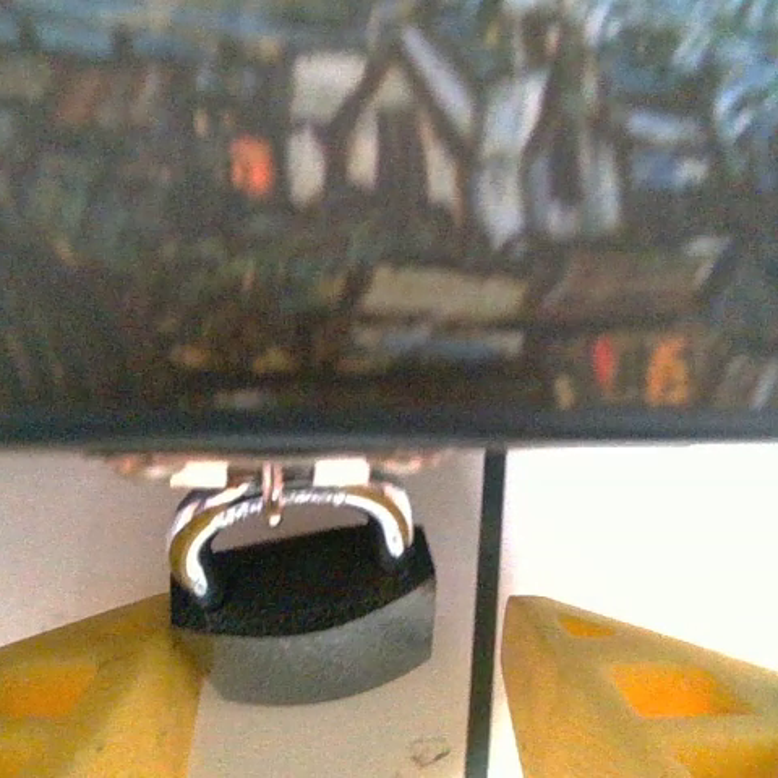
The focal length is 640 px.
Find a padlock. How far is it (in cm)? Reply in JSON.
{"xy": [316, 616], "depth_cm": 8.1}
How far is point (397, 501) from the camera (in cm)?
8.4
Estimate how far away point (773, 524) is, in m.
0.115
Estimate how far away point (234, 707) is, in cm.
9.8
